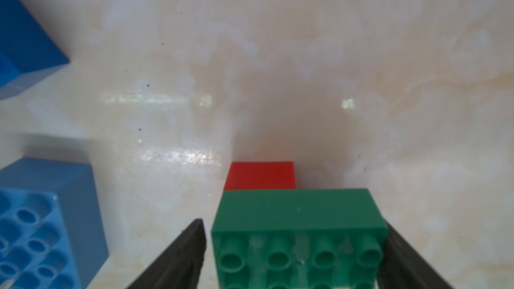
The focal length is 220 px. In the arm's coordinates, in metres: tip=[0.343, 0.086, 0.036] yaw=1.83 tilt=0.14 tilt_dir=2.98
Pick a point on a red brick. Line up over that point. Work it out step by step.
Red brick: pixel (260, 175)
Spot straight below the gripper: (290, 236)
Offset right in the image: about -0.014 m
Offset up in the image: about 0.018 m
Image right, in the arm's axes = (cos(yaw), sin(yaw)) = (cos(1.83), sin(1.83)) = (-0.256, 0.967)
Image up, in the arm's axes = (-sin(yaw), cos(yaw)) = (-0.967, -0.256)
Move = offset right * image right + offset up * image up = -0.014 * (-0.256, 0.967) + 0.018 * (-0.967, -0.256) = (-0.014, -0.018) m
Target = tip + move = (0.343, 0.086) + (-0.014, -0.018) = (0.329, 0.068) m
Length of the move = sqrt((-0.014)^2 + (-0.018)^2) = 0.023 m
Lined up before the move (within 0.02 m)? 0.023 >= 0.02, so no
